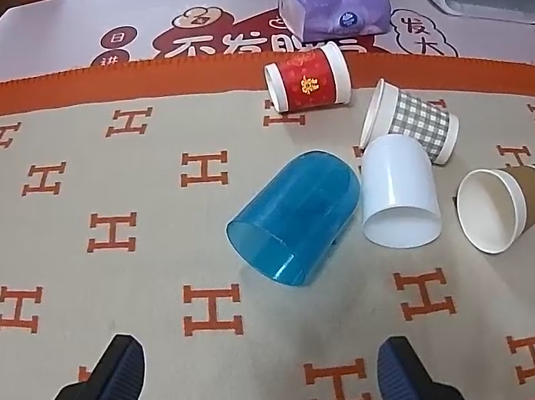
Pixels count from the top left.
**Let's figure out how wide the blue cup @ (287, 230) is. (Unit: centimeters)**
7.2 centimeters.

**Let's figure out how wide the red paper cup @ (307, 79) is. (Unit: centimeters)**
8.6 centimeters.

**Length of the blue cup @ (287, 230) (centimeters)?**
11.6 centimeters.

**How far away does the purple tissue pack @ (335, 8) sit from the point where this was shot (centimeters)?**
54.1 centimeters.

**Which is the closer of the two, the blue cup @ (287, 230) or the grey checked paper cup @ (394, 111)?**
The blue cup.

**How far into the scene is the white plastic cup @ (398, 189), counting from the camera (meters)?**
0.345 meters.

